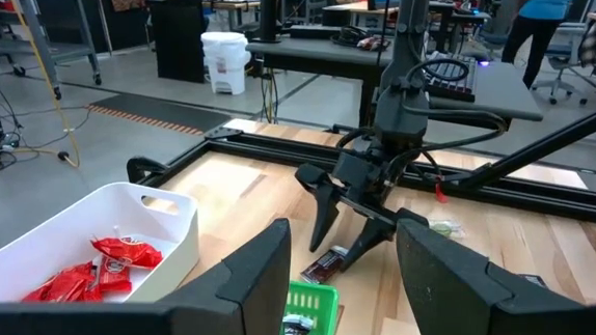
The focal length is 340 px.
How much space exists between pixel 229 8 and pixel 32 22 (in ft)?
6.830

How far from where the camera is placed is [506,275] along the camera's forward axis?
66 millimetres

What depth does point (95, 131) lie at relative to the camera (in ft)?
10.015

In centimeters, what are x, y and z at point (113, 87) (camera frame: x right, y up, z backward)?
(-221.8, 96.3, -416.3)

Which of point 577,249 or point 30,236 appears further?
point 577,249

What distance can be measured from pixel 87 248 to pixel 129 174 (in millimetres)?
211

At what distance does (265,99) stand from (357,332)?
0.979 meters

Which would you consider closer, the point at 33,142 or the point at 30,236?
the point at 30,236

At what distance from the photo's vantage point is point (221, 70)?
3724 mm

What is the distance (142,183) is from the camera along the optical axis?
57.7cm

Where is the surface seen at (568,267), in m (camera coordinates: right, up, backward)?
(0.357, -0.131, -0.419)

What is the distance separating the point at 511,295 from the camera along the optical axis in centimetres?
5.8

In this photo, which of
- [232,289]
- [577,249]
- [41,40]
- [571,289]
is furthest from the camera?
[41,40]

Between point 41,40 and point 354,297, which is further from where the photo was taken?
point 41,40

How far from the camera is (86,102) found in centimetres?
371.9

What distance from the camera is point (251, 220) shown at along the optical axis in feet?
1.663

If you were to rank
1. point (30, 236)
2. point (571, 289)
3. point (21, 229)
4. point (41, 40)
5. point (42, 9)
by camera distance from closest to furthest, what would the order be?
1. point (30, 236)
2. point (571, 289)
3. point (21, 229)
4. point (41, 40)
5. point (42, 9)

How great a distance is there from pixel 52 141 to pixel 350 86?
10.086 feet

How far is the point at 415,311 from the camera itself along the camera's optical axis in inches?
3.50

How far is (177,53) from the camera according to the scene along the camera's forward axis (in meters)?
4.070

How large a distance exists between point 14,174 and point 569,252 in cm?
306.1

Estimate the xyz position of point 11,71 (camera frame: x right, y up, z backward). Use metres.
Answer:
(-3.630, 1.225, -4.446)

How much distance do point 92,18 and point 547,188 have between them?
5.827m
